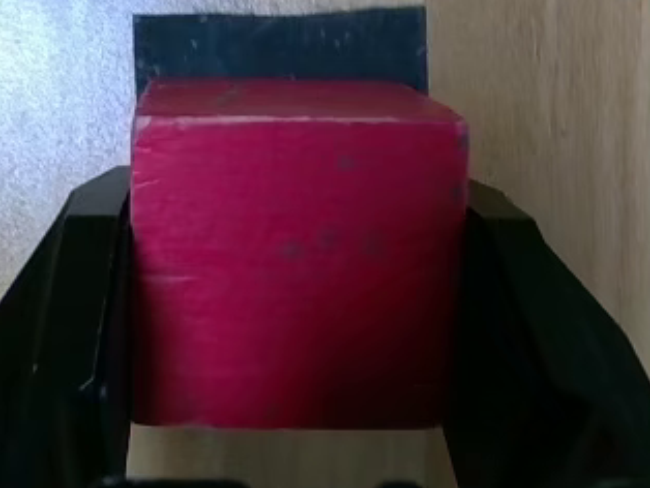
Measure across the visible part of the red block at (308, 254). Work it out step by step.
Real span ≈ 4.0 cm
Edges: (133, 254), (458, 254)
Apparent span = 458 − 133 = 325 px
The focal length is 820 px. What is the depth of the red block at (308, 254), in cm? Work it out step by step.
Distance from the camera = focal length × real span / apparent span = 820 × 4.0 / 325 = 10.1 cm
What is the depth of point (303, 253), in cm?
10.1
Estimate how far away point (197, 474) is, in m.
0.143
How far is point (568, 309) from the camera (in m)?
0.089
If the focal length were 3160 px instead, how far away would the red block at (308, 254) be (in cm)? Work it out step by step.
Distance from the camera = focal length × real span / apparent span = 3160 × 4.0 / 325 = 38.9 cm
